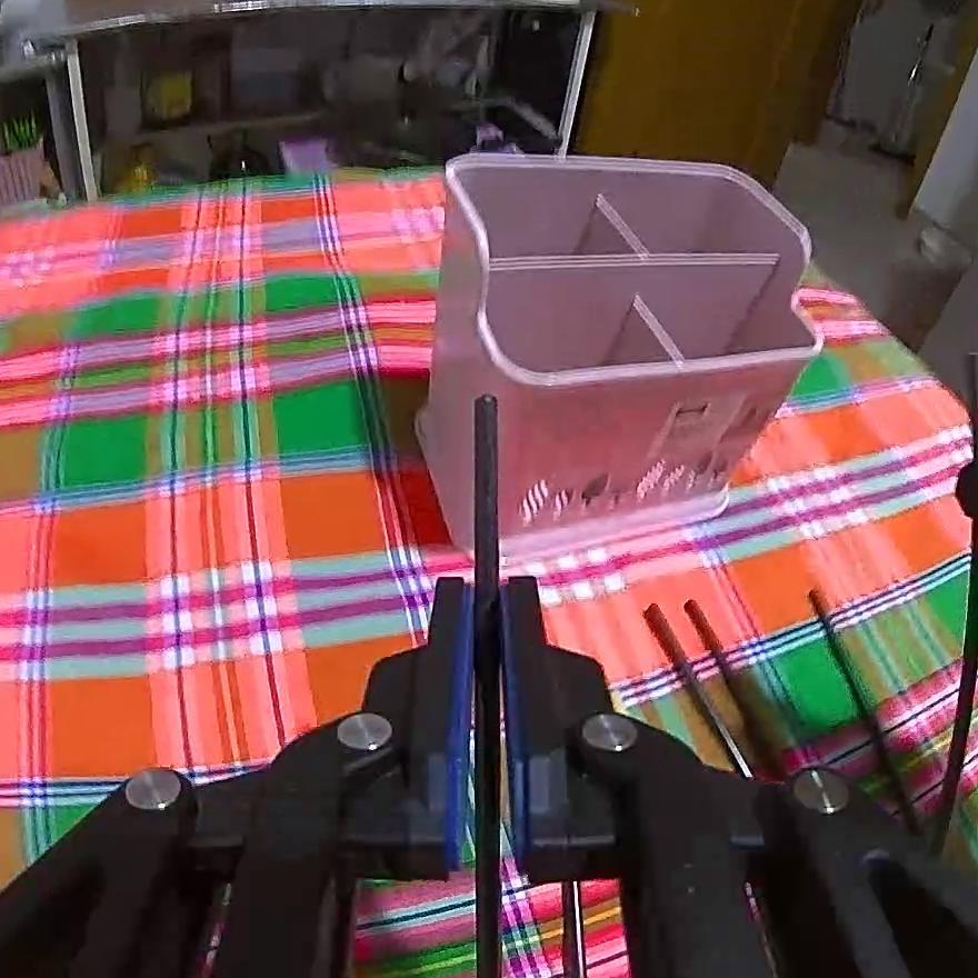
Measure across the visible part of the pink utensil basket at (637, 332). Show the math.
Actual size ≈ 17.3 cm
Edges: (609, 541), (631, 160)
Size in pixels = √((631 - 609)² + (541 - 160)²) = 382 px
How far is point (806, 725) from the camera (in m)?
0.254
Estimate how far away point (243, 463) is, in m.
0.303
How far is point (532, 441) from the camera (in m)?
0.247
